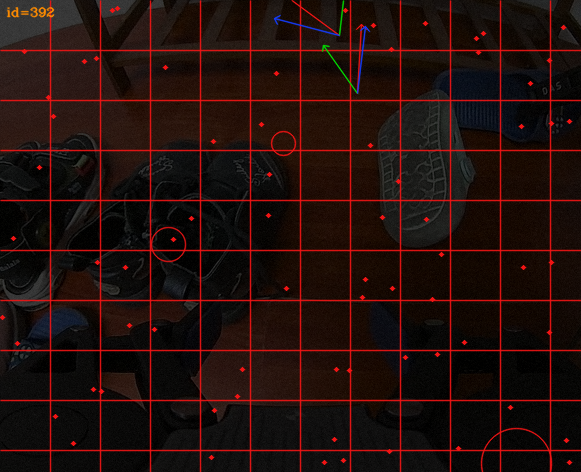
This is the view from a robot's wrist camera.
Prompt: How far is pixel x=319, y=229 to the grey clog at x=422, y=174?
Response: 10.2 centimeters.

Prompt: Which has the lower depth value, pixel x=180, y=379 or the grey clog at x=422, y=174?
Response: Pixel x=180, y=379.

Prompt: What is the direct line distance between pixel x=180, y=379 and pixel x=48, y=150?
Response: 34.6 centimeters.

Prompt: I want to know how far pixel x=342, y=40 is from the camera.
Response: 44.3 centimeters.

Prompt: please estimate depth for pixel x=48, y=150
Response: 30.8 centimeters.

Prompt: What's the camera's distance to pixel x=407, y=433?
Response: 5.4 centimeters.

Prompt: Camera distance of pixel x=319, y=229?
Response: 31.9 centimeters.

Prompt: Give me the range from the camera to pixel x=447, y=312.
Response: 28.0 centimeters.

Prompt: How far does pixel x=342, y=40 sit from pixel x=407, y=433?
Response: 49.3 centimeters.

